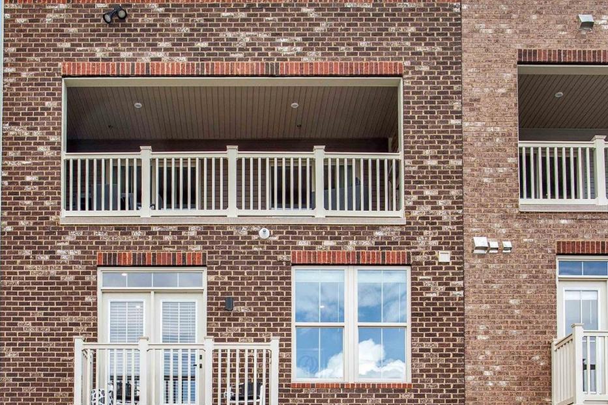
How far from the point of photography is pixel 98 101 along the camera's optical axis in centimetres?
1653

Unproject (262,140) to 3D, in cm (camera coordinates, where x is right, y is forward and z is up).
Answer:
(-73, 1847, 109)

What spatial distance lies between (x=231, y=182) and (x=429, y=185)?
2884 millimetres

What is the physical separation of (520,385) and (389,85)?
15.9 feet

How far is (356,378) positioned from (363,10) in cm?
544

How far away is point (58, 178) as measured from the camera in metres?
15.3

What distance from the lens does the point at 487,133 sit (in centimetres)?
1559

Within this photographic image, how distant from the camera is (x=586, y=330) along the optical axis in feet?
46.9

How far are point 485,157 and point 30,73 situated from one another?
682 cm

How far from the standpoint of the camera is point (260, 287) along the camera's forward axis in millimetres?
15101

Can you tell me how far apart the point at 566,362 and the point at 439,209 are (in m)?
2.80

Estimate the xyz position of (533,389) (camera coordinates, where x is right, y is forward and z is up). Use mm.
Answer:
(3239, 14948, -2658)

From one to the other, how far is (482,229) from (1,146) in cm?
713

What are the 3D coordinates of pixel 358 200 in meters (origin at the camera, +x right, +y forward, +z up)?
(0.83, 16.44, 0.03)

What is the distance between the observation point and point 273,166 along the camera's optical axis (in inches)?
638

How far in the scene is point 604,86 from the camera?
16802 millimetres

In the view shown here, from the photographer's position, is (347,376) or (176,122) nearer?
(347,376)

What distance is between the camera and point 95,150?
60.5ft

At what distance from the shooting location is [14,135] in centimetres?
1533
